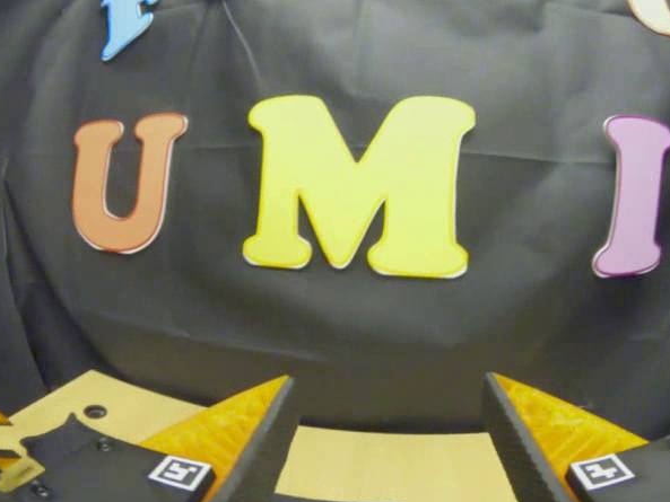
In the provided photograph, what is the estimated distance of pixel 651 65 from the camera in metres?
0.41

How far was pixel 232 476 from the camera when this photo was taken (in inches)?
2.93

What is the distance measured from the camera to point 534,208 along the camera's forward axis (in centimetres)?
49.6

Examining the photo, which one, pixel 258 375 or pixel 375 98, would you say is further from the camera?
pixel 258 375

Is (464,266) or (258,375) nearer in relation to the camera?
(464,266)

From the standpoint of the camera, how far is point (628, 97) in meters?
0.43

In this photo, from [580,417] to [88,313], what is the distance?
0.89 meters

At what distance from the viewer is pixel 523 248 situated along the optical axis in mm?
506

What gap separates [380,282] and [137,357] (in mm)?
576

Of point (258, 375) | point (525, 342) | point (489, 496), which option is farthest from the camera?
point (258, 375)

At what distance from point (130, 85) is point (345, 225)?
22.18 inches

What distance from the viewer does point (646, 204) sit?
17.51 inches

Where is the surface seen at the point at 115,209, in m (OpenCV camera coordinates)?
(-0.451, -0.088, 0.637)

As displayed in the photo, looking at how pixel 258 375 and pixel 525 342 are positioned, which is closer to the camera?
pixel 525 342

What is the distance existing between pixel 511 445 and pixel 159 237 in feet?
2.23

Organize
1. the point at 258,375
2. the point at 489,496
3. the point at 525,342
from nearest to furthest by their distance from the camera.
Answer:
the point at 489,496 < the point at 525,342 < the point at 258,375

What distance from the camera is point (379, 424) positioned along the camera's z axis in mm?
614

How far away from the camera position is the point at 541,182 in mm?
490

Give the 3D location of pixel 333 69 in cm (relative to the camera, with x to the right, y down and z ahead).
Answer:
(-1.2, -33.9, 53.0)

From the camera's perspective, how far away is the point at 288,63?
21.27 inches

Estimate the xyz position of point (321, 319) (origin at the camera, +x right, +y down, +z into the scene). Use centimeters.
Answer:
(-2.4, 12.8, 58.6)

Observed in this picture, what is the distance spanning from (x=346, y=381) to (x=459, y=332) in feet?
0.73

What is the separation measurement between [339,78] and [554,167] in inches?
15.25
